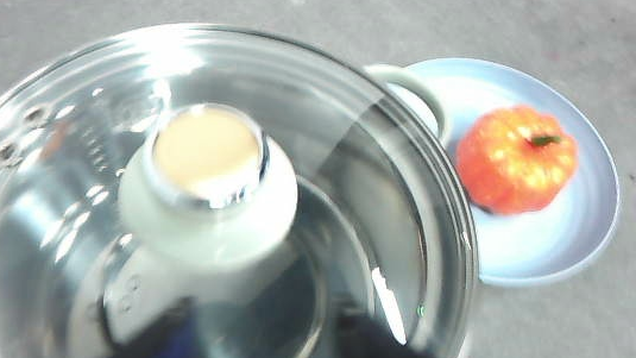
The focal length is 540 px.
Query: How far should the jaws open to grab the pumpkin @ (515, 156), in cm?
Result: About 7.2 centimeters.
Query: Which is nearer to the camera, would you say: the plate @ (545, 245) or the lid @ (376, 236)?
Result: The lid.
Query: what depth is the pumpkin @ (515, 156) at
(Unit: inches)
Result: About 14.5 inches.
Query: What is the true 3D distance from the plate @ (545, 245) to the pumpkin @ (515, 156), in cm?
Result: About 7.6 centimeters.
